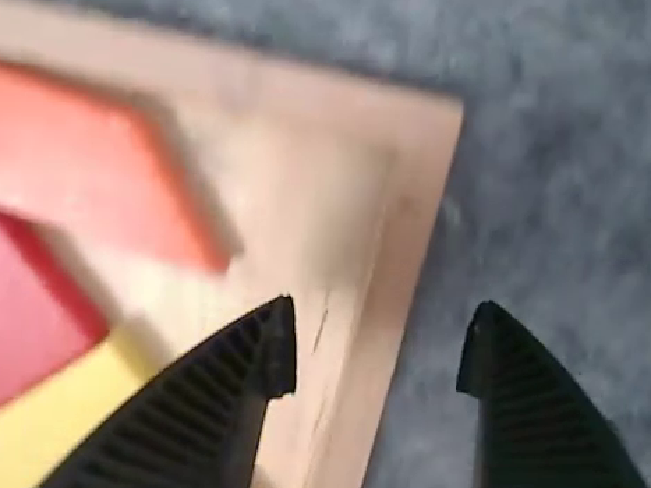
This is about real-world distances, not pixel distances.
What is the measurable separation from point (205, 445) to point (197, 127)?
0.070 meters

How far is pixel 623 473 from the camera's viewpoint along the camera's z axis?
0.283 feet

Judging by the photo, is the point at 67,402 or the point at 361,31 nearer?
the point at 361,31

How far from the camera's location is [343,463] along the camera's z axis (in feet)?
0.492

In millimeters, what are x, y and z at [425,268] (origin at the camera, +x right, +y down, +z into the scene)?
(23, 6, 144)

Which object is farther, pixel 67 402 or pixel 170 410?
pixel 67 402

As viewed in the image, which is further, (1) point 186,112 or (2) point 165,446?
(1) point 186,112

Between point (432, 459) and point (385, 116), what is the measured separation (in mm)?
85

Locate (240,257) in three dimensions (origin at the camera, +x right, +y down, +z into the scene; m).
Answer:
(-0.019, 0.003, 0.144)

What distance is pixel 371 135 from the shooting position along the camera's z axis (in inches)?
5.23

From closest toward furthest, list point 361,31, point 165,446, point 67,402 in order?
point 165,446, point 361,31, point 67,402

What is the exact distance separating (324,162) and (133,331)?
2.39 inches

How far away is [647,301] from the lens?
146mm

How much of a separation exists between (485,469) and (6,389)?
0.387 feet

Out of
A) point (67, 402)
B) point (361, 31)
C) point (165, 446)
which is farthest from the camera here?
point (67, 402)

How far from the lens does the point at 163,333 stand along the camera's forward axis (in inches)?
5.93

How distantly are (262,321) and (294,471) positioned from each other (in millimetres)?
56

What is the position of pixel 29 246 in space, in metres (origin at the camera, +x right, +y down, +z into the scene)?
(-0.067, 0.000, 0.144)

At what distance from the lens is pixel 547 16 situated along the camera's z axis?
0.416 feet

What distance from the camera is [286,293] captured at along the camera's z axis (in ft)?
0.479

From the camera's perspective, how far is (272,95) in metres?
0.131

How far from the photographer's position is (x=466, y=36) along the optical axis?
12.9cm

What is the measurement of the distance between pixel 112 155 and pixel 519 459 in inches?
3.88
